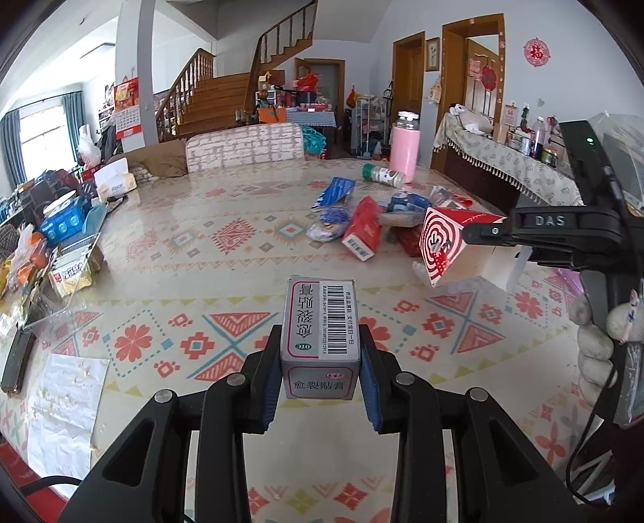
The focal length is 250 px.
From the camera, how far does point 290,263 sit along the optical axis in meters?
0.318

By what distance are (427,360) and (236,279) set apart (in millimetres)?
234

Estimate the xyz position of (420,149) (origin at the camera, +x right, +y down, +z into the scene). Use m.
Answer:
(1.297, -1.560, 2.801)

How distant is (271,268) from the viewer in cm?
31.1

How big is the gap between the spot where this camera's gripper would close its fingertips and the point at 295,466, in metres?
0.109

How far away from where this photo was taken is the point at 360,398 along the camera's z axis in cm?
17.9

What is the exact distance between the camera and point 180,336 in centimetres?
22.0

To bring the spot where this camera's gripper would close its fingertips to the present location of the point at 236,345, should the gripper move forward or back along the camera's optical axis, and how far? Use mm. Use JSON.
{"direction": "forward", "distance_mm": 88}

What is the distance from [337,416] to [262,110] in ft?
9.343

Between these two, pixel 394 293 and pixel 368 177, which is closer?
pixel 394 293

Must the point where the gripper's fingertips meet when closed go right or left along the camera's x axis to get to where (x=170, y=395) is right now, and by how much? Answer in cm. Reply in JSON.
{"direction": "left", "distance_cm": 4.9}

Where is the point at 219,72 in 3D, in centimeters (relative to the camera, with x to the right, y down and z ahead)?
(-213.9, -412.5, 368.4)

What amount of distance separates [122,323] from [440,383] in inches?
13.89

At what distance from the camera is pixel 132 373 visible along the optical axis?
0.582 ft

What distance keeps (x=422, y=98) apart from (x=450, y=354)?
3.480 metres

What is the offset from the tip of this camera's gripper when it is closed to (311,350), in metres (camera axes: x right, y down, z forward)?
(-0.004, -0.002, -0.035)

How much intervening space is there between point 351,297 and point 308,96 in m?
3.459

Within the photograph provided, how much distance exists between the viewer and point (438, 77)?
77.86 inches

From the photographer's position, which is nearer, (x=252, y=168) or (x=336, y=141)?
(x=252, y=168)

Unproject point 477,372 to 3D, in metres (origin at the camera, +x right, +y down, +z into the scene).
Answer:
(0.150, 0.101, 0.187)

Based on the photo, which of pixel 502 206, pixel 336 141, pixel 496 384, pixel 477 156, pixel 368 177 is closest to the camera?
pixel 496 384

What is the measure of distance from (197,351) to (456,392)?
0.244 metres

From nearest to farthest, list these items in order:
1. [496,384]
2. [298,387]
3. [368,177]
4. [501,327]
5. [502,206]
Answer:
[298,387], [496,384], [501,327], [368,177], [502,206]

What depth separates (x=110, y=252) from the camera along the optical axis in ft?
1.126

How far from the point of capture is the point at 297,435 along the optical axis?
154 millimetres

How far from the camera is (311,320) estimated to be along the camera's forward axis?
107 mm

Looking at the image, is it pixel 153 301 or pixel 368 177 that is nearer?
pixel 153 301
